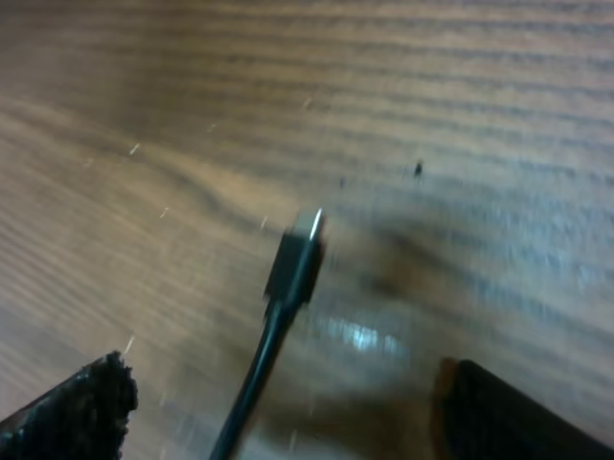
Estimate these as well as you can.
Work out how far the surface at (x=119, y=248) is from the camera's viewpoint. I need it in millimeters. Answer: Depth: 135 mm.
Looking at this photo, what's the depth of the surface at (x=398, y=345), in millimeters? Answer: It's about 109 mm away.
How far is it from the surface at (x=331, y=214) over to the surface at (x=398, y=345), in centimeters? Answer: ~4.0 cm
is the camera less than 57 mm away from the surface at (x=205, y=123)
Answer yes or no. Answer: No
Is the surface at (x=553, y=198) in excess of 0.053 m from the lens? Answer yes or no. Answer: Yes
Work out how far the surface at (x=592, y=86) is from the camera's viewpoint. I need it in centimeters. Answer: 10.5 cm or so.
